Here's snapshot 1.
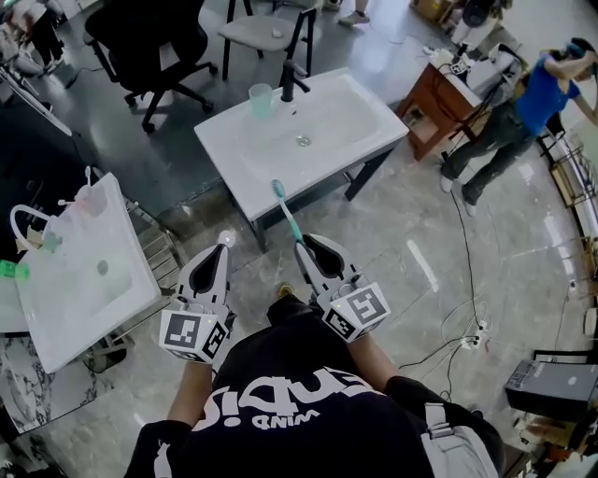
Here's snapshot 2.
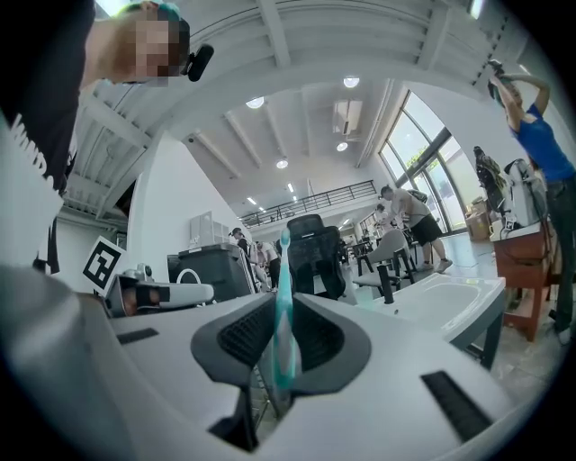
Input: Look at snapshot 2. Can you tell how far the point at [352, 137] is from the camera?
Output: 4.79 metres
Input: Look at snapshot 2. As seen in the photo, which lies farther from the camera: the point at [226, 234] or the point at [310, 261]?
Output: the point at [226, 234]
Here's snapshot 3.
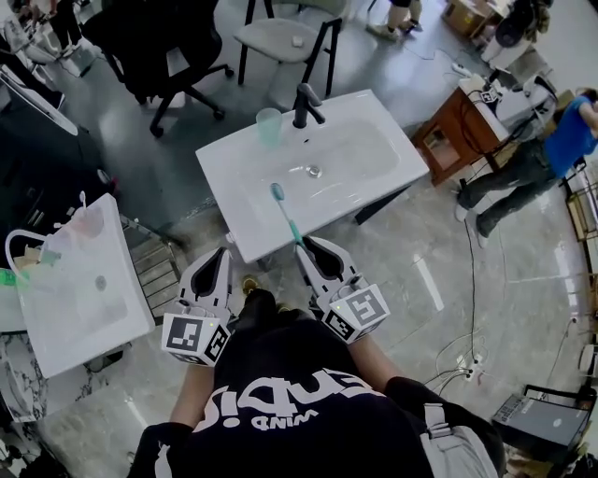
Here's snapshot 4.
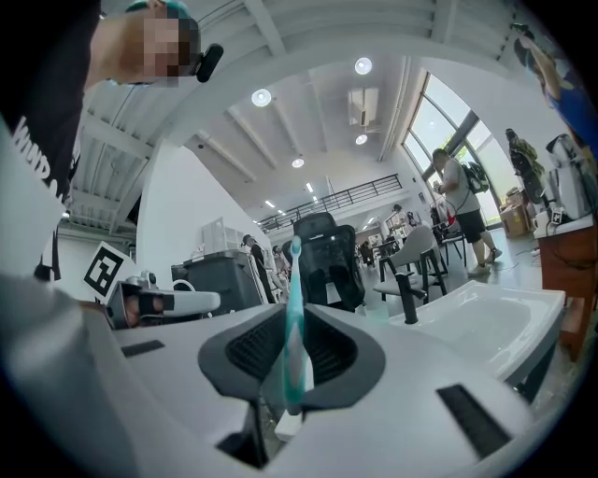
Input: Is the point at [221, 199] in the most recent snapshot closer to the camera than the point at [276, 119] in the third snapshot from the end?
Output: yes
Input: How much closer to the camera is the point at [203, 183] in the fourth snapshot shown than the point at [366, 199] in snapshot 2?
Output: 3.00 metres
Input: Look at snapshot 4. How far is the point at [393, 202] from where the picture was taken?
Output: 5.09 metres
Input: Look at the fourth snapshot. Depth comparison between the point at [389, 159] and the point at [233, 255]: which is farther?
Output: the point at [389, 159]
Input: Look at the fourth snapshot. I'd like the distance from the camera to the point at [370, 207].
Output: 5.32 metres
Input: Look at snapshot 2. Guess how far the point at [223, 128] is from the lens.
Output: 4.01 metres
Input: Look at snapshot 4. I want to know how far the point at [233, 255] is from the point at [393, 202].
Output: 6.15 metres
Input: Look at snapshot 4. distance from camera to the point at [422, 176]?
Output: 3.89 metres
